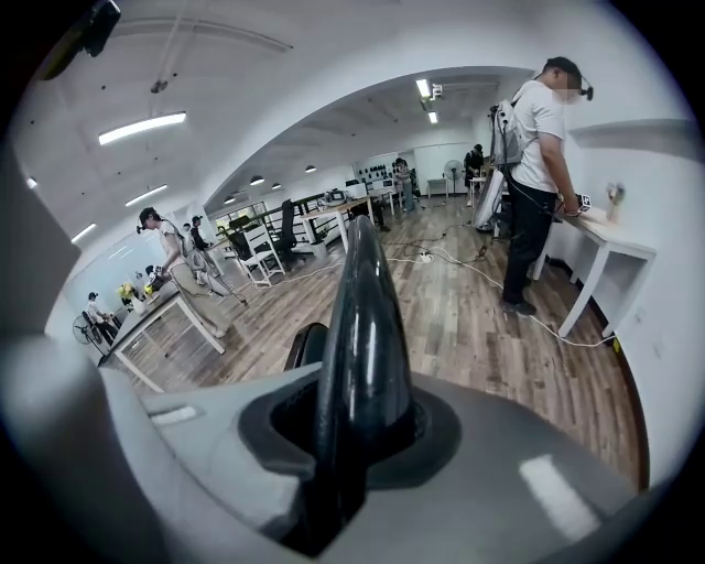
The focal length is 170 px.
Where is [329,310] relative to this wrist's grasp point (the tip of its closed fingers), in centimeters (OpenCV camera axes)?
(-24.4, 21.9, 150.2)

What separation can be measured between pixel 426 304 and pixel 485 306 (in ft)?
1.649

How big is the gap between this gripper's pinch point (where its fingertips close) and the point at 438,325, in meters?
1.259

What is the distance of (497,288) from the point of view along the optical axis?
1.297m

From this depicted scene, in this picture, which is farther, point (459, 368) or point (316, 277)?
point (316, 277)

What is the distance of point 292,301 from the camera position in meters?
1.891

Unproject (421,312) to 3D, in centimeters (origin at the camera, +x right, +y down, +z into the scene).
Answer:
(54.8, 24.8, 131.6)

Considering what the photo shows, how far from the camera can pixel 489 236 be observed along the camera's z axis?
2220 mm

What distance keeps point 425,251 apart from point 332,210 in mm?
1471

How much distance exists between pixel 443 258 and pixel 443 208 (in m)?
3.292

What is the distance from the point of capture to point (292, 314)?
1.673m

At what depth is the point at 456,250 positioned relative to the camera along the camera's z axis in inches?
81.19

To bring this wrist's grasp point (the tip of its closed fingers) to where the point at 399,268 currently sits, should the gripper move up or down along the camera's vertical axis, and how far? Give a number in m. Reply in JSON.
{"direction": "up", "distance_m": 0.228}

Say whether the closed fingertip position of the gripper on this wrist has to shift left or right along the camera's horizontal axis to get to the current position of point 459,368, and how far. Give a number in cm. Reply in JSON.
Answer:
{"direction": "right", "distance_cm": 64.2}

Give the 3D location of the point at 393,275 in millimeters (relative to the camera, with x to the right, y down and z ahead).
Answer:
(440, -75, 1870)

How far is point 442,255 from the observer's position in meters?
2.044

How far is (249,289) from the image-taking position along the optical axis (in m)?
2.492

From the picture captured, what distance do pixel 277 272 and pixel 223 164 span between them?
10.540ft

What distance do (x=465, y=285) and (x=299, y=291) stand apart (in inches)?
74.20

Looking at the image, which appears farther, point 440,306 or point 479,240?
point 479,240

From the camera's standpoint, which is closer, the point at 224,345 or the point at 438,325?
the point at 438,325

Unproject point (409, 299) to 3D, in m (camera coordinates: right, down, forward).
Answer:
(0.496, 0.153, 1.486)

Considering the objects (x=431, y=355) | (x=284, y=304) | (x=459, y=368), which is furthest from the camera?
(x=284, y=304)

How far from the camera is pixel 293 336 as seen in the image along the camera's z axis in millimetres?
1395

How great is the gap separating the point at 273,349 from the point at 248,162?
3.813 meters

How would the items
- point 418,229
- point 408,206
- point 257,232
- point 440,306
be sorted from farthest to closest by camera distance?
point 408,206
point 418,229
point 257,232
point 440,306

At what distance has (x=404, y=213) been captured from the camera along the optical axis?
4.591m
